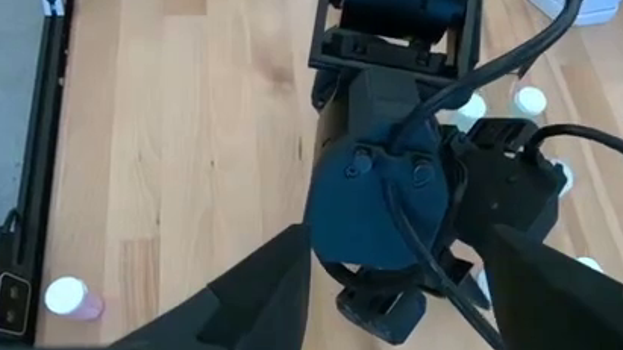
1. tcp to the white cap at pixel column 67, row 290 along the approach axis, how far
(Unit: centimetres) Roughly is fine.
Close to 21 centimetres.
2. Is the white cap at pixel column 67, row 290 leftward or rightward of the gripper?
Left for the white cap at pixel column 67, row 290.
